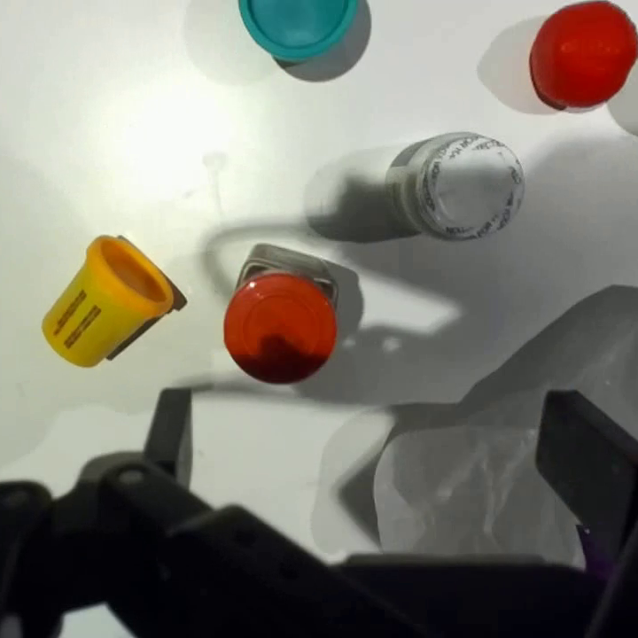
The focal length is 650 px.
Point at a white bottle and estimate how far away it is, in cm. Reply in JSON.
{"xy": [457, 187], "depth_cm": 25.8}
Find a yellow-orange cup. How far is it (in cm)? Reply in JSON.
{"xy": [119, 293], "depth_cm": 31.0}
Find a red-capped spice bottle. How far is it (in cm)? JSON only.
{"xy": [280, 320], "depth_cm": 24.6}
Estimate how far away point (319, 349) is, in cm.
24.8
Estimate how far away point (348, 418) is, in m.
0.369
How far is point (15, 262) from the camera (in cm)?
36.2
